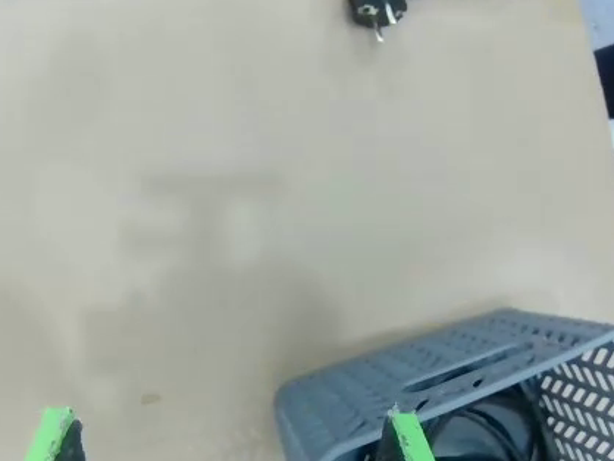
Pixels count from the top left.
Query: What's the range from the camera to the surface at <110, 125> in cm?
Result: 30.7
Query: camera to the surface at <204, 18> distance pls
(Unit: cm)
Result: 32.0
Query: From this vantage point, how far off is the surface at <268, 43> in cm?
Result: 33.0
